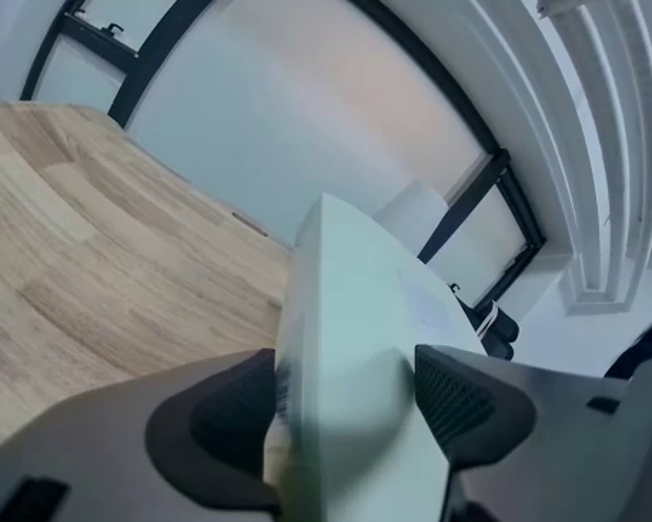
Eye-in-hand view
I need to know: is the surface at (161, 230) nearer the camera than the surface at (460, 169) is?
yes
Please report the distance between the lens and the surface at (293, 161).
around 0.895 m
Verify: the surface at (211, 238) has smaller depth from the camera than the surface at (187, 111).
yes
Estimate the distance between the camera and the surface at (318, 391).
around 0.070 m
